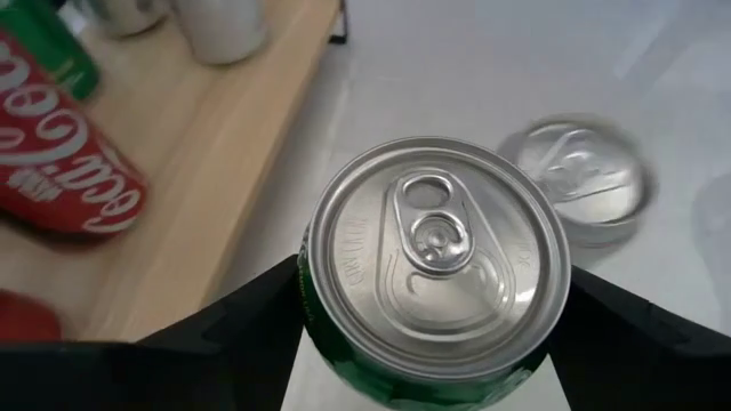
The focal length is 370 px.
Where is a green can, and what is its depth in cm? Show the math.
Pixel: (440, 274)
Opposite edges: (306, 227), (554, 325)
Span in pixels = √((554 − 306)² + (325 − 227)²) = 267 px
True span ≈ 5.4 cm
Depth = focal length × true span ÷ span in pixels = 370 × 5.4 ÷ 267 = 7.5 cm
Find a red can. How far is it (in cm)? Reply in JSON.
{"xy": [63, 160], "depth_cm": 15.5}
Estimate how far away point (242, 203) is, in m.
0.219
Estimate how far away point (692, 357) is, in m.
0.054
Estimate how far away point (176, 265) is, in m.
0.193
